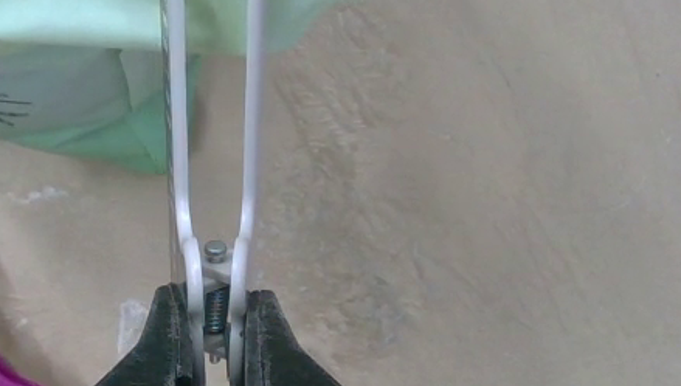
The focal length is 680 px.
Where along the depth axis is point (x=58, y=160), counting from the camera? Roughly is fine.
about 31 centimeters
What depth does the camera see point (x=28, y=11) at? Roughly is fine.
about 14 centimeters
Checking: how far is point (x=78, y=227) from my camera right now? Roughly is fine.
about 30 centimeters
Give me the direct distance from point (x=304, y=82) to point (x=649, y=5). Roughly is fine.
about 17 centimeters
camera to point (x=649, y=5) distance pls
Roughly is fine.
about 35 centimeters
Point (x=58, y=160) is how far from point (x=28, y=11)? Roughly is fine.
about 18 centimeters
